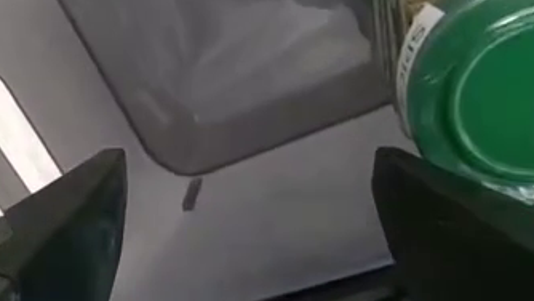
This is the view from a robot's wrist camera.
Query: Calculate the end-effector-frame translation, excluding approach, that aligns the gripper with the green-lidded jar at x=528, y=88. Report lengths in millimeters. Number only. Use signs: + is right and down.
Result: [+44, -24]
